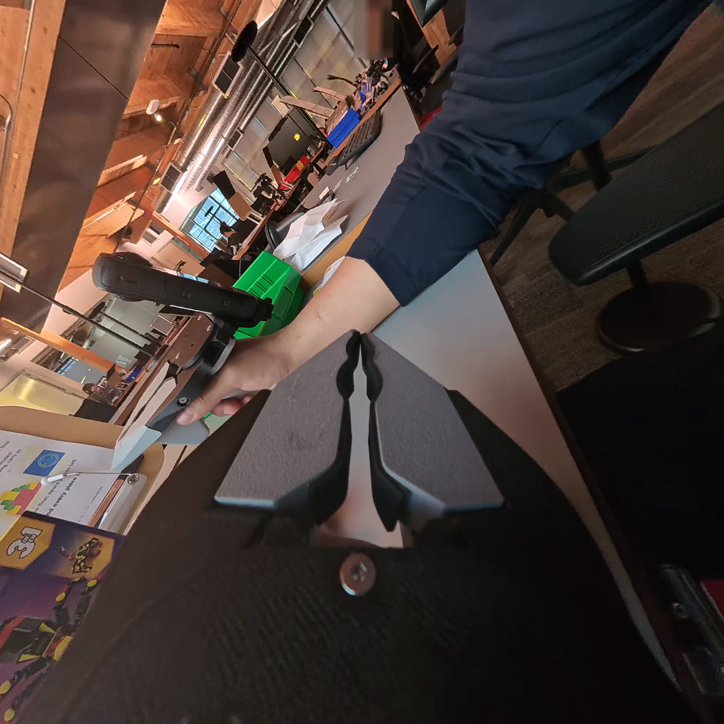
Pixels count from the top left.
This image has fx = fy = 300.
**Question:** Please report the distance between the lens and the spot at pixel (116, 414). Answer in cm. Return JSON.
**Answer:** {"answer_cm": 184.2}

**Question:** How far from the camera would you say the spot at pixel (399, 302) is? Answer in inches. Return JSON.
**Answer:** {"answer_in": 11.0}

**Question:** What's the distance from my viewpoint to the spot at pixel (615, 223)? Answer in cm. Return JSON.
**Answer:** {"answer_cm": 22.8}

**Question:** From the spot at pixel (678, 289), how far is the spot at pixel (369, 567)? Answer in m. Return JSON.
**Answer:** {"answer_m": 1.088}

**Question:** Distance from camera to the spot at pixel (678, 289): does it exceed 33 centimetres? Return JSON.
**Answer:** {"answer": true}

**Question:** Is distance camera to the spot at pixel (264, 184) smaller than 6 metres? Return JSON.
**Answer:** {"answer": true}

